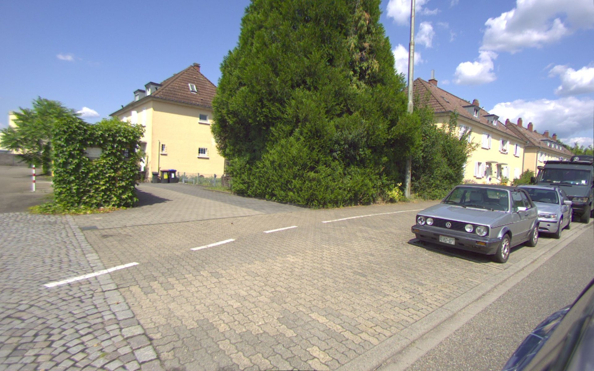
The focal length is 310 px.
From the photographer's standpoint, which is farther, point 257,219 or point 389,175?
point 389,175

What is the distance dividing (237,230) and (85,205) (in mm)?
5052

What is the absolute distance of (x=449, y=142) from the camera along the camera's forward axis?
64.5 feet

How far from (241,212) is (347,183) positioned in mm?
4516

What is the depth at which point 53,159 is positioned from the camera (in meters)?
8.59

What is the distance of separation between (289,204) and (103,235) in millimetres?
7037

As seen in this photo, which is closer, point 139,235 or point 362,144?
point 139,235

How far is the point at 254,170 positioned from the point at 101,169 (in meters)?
5.89

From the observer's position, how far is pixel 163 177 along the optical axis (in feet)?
78.1

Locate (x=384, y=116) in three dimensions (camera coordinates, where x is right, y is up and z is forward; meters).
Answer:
(3.83, 2.64, 12.86)

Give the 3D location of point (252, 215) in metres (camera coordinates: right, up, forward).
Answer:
(-1.23, -0.98, 9.36)

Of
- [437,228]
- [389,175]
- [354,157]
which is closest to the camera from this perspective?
[437,228]

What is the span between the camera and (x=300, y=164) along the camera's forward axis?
1152 centimetres

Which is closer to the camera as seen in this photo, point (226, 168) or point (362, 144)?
point (362, 144)

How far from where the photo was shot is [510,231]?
6014mm

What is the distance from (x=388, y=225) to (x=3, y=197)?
12092 millimetres

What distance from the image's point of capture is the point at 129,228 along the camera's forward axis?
6921 mm

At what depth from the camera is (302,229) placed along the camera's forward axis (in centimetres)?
744

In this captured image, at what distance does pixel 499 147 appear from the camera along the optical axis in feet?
107

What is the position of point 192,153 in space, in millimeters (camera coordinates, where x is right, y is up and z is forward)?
(-8532, 2312, 26114)

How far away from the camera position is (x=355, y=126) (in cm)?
1197

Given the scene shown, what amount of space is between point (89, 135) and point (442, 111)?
933 inches

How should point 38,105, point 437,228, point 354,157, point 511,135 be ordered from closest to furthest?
point 437,228
point 354,157
point 38,105
point 511,135
